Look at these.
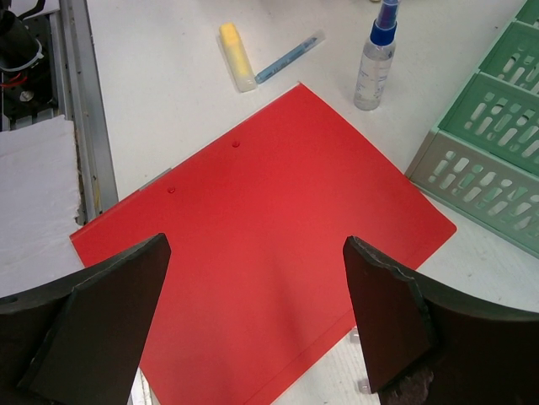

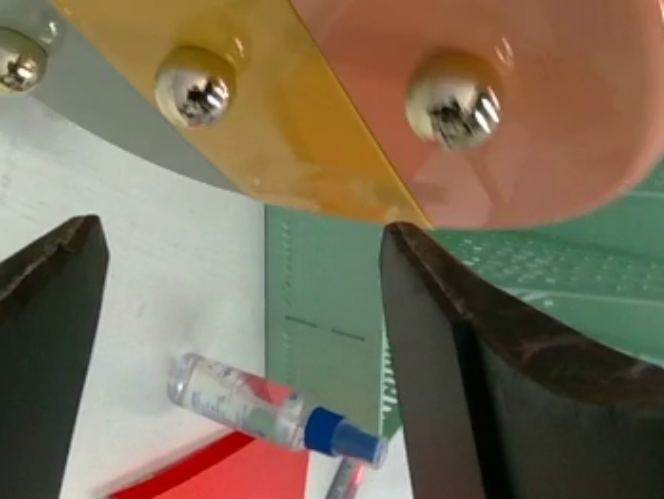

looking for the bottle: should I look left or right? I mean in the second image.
left
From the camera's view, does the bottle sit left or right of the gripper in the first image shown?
right
